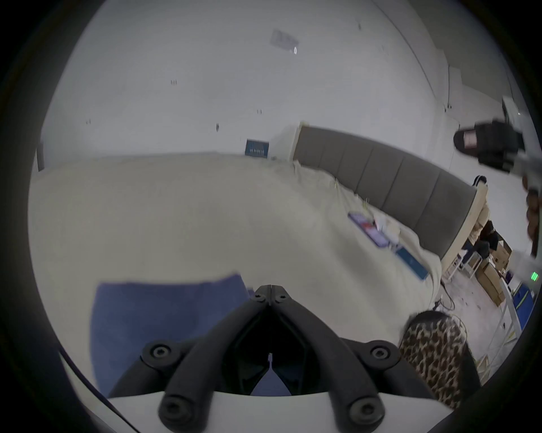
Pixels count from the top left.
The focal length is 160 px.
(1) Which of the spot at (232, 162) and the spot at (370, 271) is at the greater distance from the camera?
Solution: The spot at (232, 162)
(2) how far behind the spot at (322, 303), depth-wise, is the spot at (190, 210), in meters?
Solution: Approximately 0.116 m
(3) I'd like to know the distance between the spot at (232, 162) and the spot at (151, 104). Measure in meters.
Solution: Approximately 0.694 m
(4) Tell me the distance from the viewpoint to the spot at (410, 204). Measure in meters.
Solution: Approximately 0.447 m
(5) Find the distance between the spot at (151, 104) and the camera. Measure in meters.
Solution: Approximately 0.633 m
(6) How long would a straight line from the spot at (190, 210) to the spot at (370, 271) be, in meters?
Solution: Approximately 0.434 m
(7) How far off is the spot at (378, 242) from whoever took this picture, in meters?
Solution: Approximately 0.404 m
